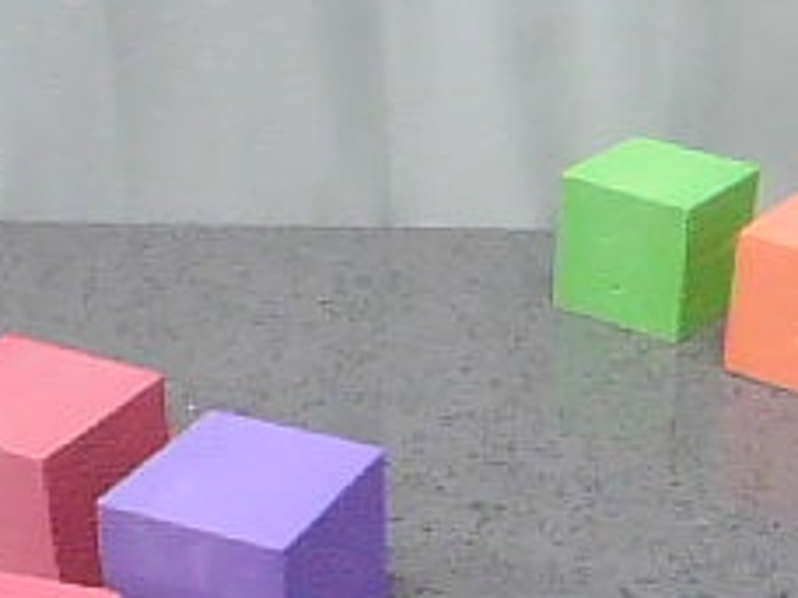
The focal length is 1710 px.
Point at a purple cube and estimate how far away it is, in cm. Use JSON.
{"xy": [243, 543], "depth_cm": 45.8}
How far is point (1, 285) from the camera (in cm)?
72.9
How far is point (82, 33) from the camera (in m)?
0.744
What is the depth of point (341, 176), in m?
0.785
